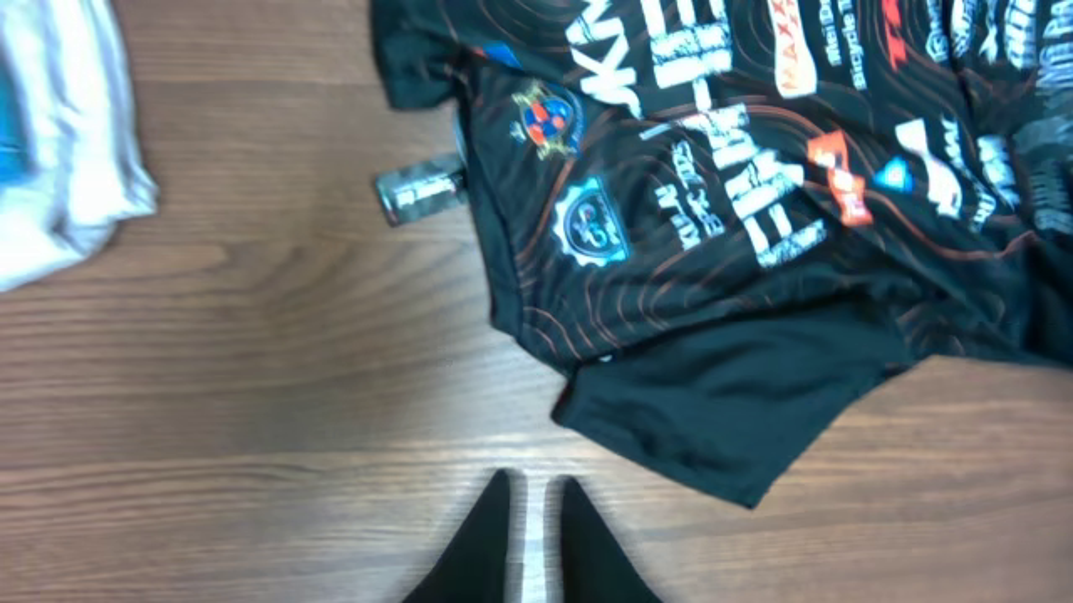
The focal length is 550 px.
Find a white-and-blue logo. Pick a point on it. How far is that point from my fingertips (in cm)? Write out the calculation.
Where the fingertips would meet: at (533, 495), depth ≈ 9.5 cm
White-and-blue logo: at (590, 233), depth ≈ 32.9 cm
Forward = object depth − fingertip depth = 32.9 − 9.5 = 23.4 cm
Right of the fingertips ≈ 3.2 cm
Down from the fingertips ≈ -7.6 cm
Straight-line distance = √(forward² + right² + down²) = √(23.4² + 3.2² + (-7.6)²) = 24.8 cm
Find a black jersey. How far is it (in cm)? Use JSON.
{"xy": [768, 175], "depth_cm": 34.4}
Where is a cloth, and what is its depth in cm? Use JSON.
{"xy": [88, 190], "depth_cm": 25.8}
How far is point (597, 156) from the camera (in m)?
0.33
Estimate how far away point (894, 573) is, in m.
0.41
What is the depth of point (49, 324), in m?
0.29
